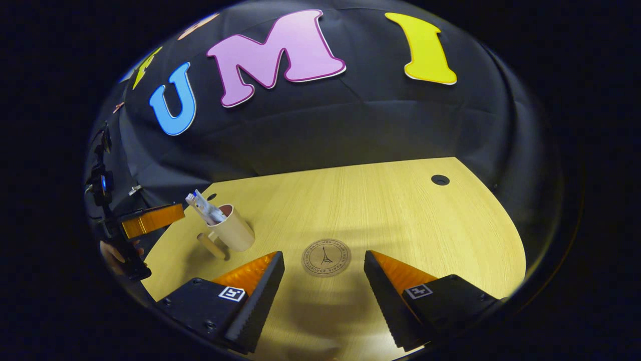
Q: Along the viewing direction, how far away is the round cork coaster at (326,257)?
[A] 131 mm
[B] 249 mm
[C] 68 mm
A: [B] 249 mm
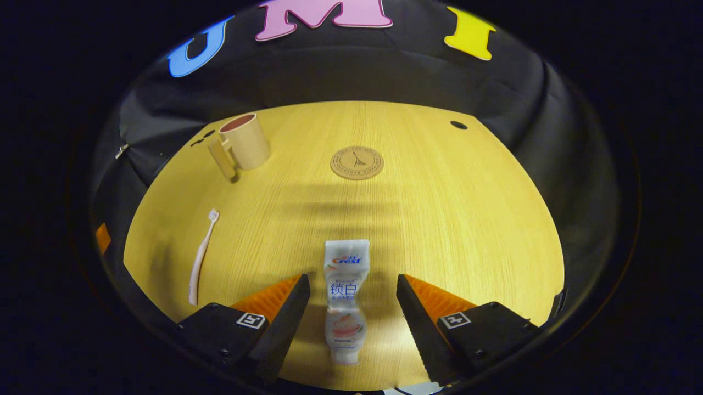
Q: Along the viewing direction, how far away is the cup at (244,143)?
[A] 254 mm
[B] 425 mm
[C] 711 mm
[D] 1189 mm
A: [A] 254 mm
